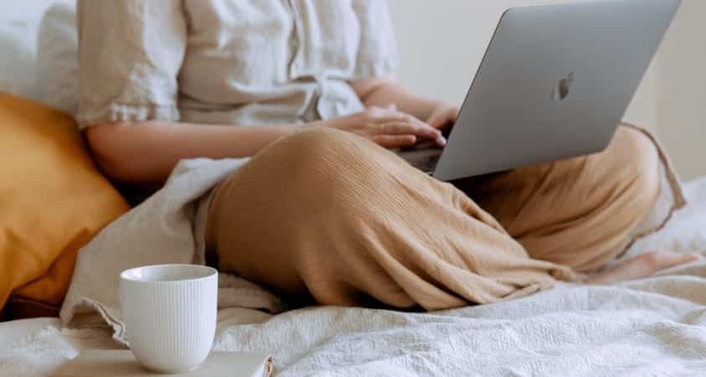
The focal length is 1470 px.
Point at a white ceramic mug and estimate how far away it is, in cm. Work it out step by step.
Location: (170, 314)
Edges: (165, 265), (174, 372)
Size in the image = √((174 − 165)² + (372 − 265)²) = 107 px
True size ≈ 10.4 cm
Distance from the camera = focal length × true size / size in the image = 1470 × 10.4 / 107 = 142.9 cm
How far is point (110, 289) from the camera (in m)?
1.747
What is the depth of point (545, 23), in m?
1.763
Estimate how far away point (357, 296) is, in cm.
177.7
